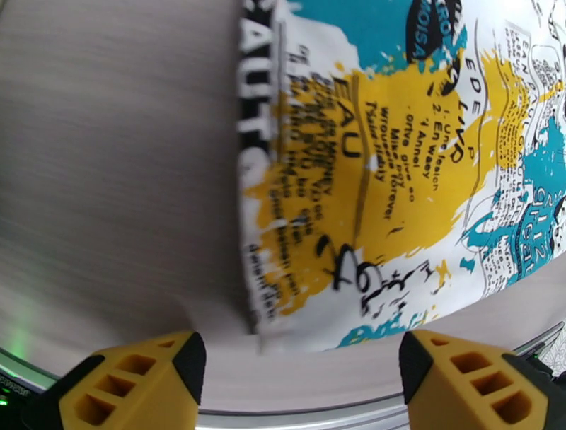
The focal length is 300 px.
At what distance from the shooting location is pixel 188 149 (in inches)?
3.14

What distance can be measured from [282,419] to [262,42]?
17.0 centimetres

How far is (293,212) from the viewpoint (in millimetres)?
93

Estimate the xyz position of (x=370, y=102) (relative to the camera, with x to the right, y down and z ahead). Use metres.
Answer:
(0.025, -0.035, 0.089)

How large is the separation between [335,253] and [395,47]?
0.075 metres

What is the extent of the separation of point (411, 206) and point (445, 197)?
0.020 metres

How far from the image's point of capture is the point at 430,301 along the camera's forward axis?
12.4cm

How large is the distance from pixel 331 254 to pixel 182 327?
0.194 feet

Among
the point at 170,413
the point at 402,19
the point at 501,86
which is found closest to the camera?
the point at 170,413

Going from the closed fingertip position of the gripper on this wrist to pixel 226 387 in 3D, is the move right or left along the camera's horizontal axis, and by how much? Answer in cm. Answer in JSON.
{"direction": "left", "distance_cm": 3.1}

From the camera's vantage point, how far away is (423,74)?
0.091 m

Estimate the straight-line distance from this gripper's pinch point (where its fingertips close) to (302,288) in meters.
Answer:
0.024

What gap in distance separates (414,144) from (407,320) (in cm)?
7.7

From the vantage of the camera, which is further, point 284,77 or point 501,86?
point 501,86

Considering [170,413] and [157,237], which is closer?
[170,413]

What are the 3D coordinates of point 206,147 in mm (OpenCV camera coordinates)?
(-24, -18, 81)

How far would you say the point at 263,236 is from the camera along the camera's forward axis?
92 millimetres

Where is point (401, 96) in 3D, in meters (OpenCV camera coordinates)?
(0.038, -0.039, 0.091)

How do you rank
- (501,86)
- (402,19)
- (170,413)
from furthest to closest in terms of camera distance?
(501,86) → (402,19) → (170,413)

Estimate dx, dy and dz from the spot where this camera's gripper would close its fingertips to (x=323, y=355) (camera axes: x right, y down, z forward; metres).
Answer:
(0.012, 0.017, 0.032)

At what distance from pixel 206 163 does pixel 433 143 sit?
80 mm

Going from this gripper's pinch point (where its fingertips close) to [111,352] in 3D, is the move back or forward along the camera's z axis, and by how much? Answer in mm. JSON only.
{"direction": "back", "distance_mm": 25}

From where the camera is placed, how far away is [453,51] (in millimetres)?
92

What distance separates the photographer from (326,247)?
10.0 cm

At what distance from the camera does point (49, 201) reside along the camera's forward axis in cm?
6.7

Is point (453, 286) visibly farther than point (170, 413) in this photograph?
Yes

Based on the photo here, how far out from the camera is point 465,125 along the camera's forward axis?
0.103 meters
